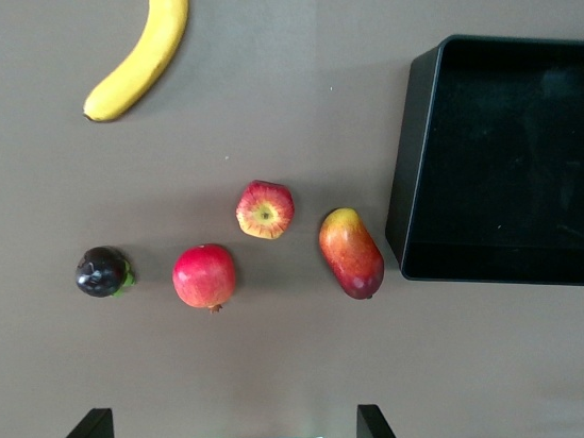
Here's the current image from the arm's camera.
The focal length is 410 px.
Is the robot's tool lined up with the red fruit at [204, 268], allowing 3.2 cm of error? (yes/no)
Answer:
no
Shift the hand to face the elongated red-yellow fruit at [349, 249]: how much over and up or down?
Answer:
To line the gripper up with the elongated red-yellow fruit at [349, 249], it should move 11.1 cm right and 4.6 cm up.
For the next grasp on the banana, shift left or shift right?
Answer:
To reach the banana, the hand has to go left.
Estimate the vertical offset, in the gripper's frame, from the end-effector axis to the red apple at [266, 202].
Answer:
The gripper's vertical error to the red apple at [266, 202], expressed in its own frame, is 9.9 cm up.
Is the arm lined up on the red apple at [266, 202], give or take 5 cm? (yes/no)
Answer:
no
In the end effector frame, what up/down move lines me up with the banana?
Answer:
To line the gripper up with the banana in its own frame, it must move 22.2 cm up.
